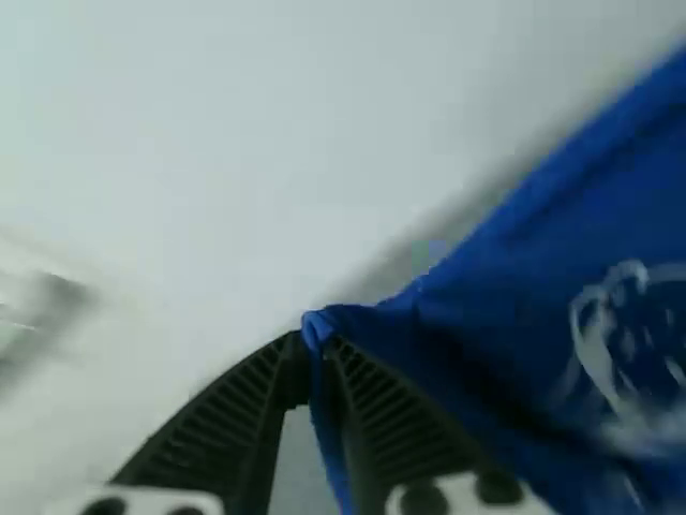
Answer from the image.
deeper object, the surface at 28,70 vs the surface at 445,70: The surface at 445,70.
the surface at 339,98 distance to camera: 17.2 inches.
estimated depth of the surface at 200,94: 16.3 inches.
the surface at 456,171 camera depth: 19.9 inches.
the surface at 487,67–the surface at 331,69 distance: 5.5 inches.
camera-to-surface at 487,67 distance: 17.2 inches.
